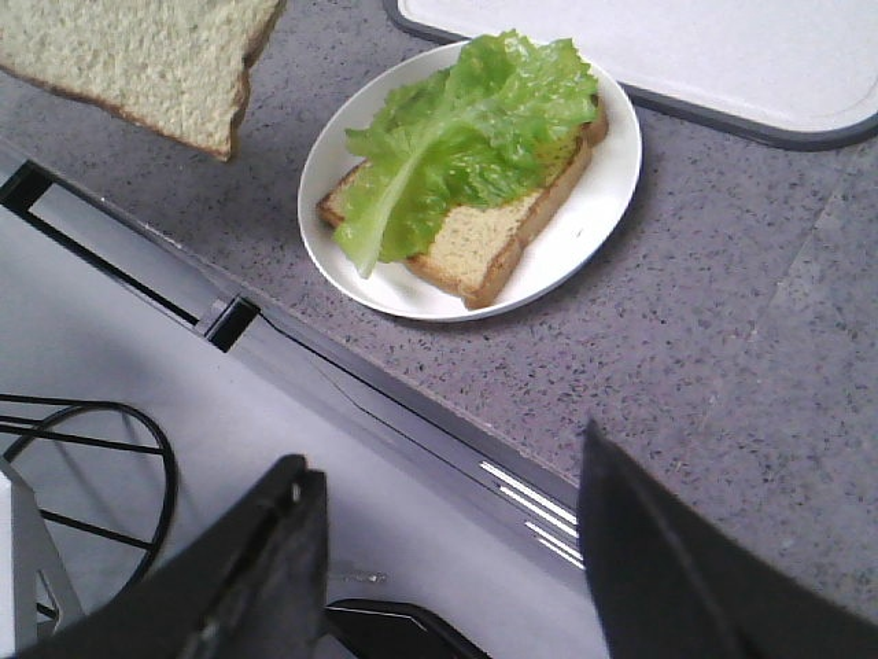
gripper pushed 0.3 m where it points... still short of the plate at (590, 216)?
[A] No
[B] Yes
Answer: [A] No
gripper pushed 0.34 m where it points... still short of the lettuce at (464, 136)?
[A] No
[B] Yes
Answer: [A] No
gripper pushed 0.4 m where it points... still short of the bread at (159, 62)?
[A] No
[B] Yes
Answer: [A] No
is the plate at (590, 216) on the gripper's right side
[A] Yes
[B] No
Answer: [A] Yes
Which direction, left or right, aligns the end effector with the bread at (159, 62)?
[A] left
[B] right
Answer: [A] left
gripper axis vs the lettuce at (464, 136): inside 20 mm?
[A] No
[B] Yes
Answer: [A] No
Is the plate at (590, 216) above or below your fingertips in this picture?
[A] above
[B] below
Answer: [A] above
